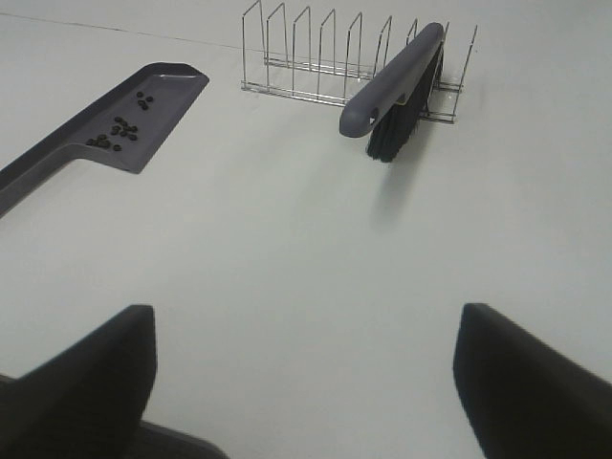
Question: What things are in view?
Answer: dustpan, dark beans, brush, wire rack, white table, gripper fingers

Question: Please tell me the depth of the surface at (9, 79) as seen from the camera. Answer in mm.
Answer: It's roughly 676mm from the lens.

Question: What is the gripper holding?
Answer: nothing

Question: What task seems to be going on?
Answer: The robot seems to be sweeping up dark beans with a brush and dustpan.

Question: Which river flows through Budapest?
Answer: The Danube flows through Budapest.

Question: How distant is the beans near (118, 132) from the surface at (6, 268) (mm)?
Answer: 215mm

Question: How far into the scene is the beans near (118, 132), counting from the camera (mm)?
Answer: That's 595mm.

